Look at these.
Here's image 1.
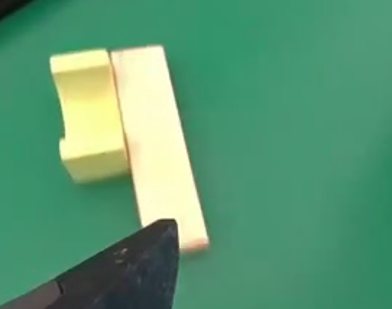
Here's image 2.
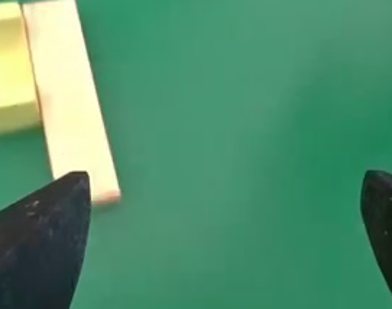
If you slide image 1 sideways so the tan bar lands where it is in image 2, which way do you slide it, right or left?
left

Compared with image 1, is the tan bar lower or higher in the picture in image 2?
higher

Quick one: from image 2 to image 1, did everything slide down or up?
down

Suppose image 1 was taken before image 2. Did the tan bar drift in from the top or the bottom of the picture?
the bottom

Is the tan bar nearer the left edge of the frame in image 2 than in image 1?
yes

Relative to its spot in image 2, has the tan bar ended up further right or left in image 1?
right

